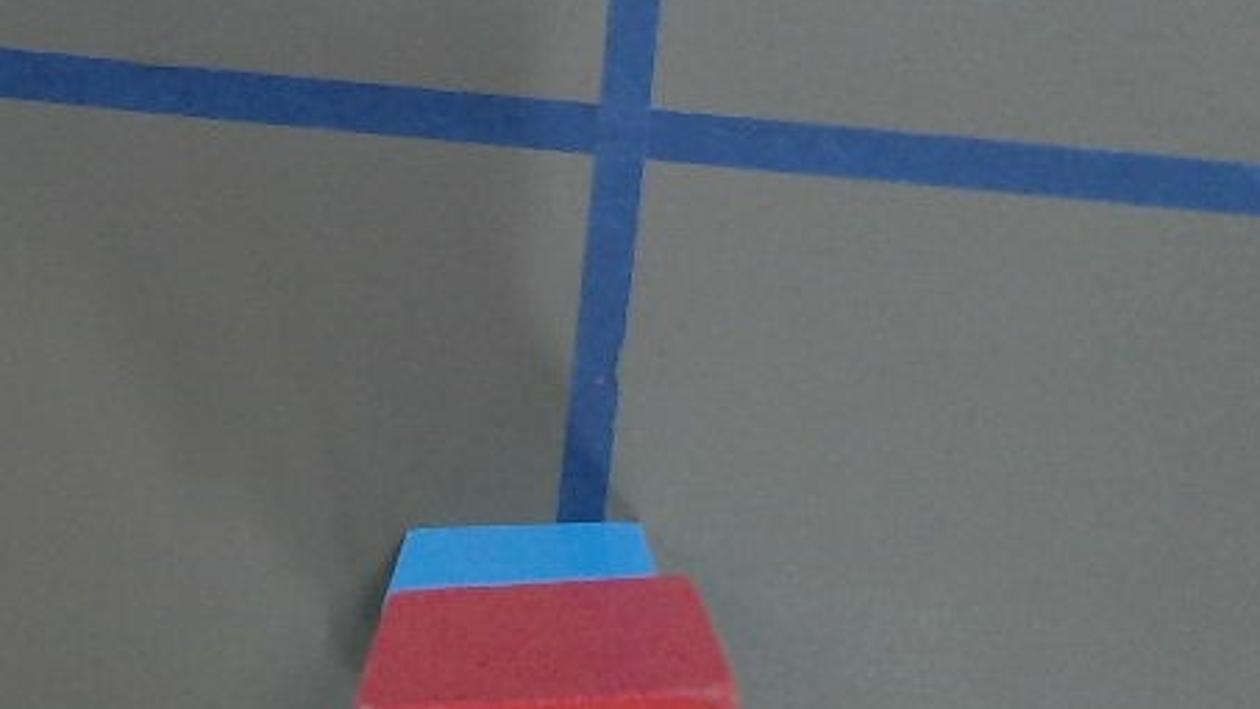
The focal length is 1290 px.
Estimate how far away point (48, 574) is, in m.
0.27
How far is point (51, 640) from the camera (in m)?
0.27
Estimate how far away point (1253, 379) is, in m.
0.26
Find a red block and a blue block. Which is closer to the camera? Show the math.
Red block: at (616, 663), depth ≈ 18.1 cm
Blue block: at (552, 551), depth ≈ 24.9 cm
Comparison: 18.1 < 24.9
Answer: red block
